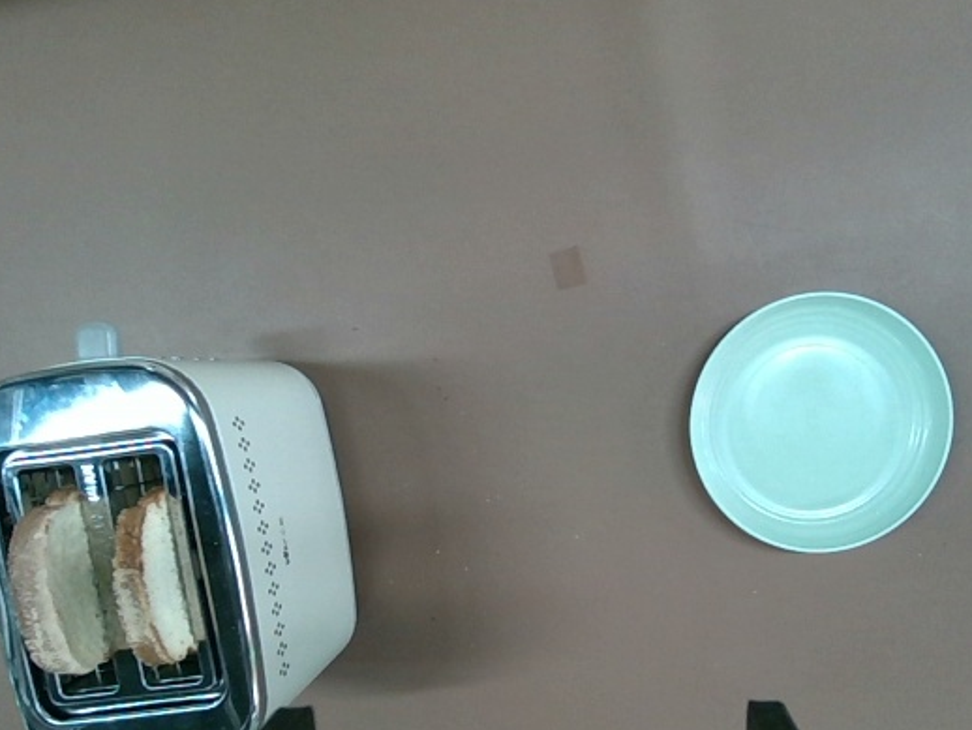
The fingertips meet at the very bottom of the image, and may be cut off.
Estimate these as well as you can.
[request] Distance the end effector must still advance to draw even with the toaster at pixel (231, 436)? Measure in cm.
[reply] 27.2cm
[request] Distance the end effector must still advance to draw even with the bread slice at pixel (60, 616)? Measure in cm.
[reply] 22.3cm
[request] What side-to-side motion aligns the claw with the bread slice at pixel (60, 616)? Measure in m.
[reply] 0.273m to the left
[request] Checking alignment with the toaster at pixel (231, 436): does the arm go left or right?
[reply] left
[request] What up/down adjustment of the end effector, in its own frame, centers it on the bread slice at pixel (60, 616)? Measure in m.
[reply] 0.051m down
